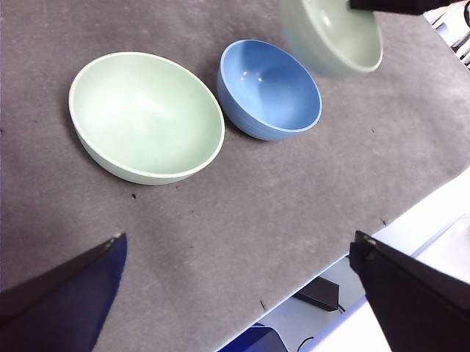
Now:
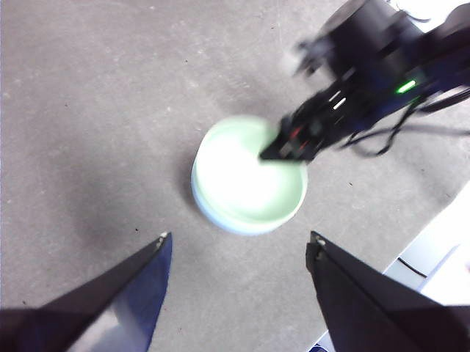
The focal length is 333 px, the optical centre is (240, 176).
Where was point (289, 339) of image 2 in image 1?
[306, 253]
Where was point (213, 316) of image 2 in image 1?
[229, 209]
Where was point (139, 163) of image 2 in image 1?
[163, 37]
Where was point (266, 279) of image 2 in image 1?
[287, 190]
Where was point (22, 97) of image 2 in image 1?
out of view
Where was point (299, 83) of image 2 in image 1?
hidden
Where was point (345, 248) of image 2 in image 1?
[365, 186]
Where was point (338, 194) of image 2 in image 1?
[360, 136]
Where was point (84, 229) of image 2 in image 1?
hidden
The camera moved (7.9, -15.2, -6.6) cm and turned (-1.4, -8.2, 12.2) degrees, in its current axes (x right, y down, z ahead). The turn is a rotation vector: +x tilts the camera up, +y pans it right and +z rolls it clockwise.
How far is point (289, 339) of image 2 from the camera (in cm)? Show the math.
Match in image 1: (306, 253)
Lens distortion: small
Without the rotation = (306, 253) rotated by (1.4, 8.2, -12.2) degrees = (371, 226)
Shift in y = 226 - 339 = -113 px
Pixels from centre = 226 - 176 = 50 px
Depth = (focal length × move down - pixels from centre × move ahead) / shift = (333 × (-15.2) - 50 × (-6.6)) / (-113) = (-5061.6 - (-330)) / (-113) = -4731.6 / (-113) = 41.9 cm
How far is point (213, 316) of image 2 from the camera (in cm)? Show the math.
Match in image 1: (229, 209)
Lens distortion: small
Without the rotation = (229, 209) rotated by (1.4, 8.2, -12.2) degrees = (283, 198)
Shift in y = 198 - 316 = -118 px
Pixels from centre = 198 - 176 = 22 px
Depth = (focal length × move down - pixels from centre × move ahead) / shift = (333 × (-15.2) - 22 × (-6.6)) / (-118) = (-5061.6 - (-145.2)) / (-118) = -4916.4 / (-118) = 41.7 cm
